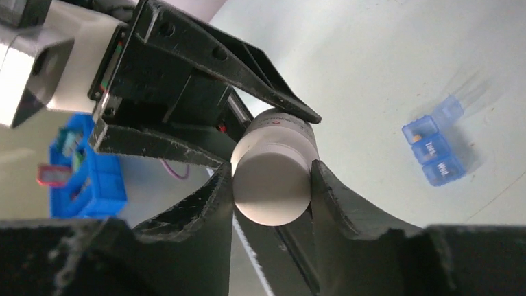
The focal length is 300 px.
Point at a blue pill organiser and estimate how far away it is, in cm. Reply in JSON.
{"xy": [444, 169], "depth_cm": 34.5}
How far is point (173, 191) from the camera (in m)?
0.637
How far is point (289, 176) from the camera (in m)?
0.134
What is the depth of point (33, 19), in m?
0.126
